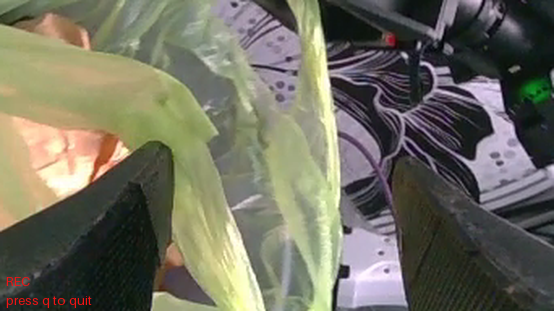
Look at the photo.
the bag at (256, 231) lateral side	Left.
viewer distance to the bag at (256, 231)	32 centimeters.
